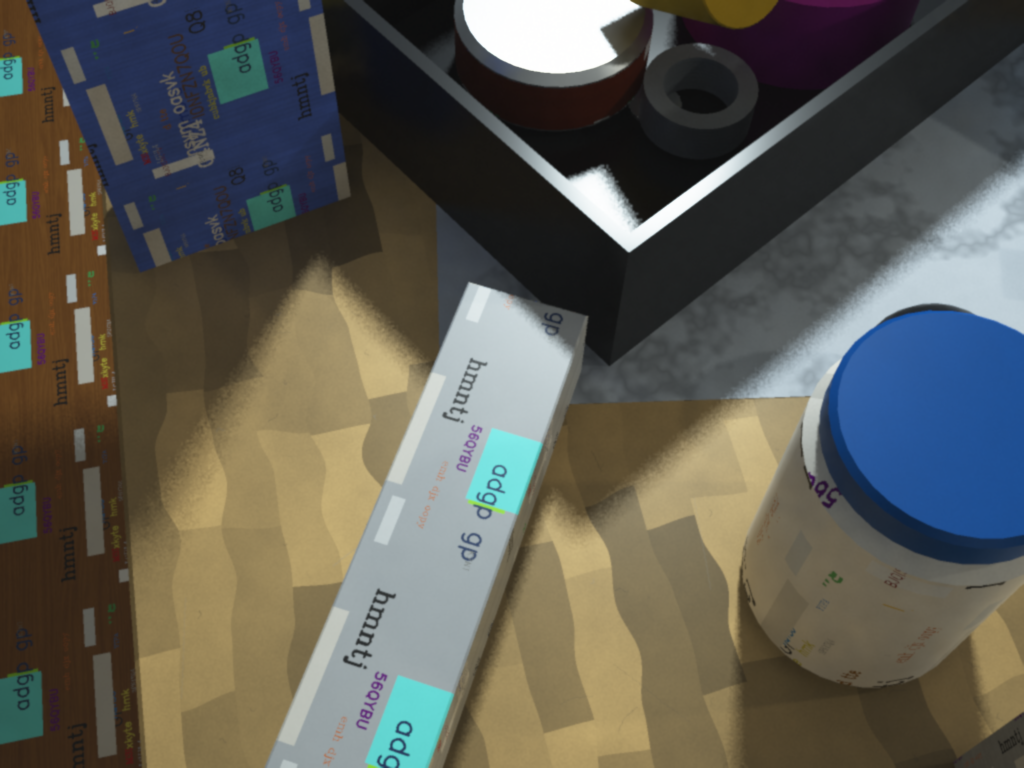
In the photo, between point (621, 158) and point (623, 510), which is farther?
point (621, 158)

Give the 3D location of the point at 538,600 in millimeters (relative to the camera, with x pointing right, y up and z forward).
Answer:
(9, -76, 432)

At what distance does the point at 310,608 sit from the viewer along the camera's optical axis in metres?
0.429

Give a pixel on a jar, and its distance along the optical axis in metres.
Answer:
(896, 502), 0.320 metres

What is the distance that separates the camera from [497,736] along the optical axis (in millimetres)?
408

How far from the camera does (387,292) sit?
49.5cm

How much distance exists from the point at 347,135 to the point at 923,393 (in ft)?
0.960

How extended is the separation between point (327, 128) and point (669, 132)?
0.143m

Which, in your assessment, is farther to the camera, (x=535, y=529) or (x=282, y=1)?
(x=535, y=529)

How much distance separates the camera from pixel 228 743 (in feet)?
1.330

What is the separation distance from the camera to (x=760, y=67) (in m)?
0.544

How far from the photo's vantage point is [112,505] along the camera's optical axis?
3.644ft

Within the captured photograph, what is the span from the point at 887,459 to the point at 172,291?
29.4 centimetres

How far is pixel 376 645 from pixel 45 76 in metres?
1.171

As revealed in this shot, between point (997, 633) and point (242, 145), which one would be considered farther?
point (242, 145)

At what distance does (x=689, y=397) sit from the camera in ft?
1.553

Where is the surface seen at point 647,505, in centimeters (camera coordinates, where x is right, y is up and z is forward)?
(4.9, -4.4, 45.1)

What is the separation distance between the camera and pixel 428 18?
1.861ft
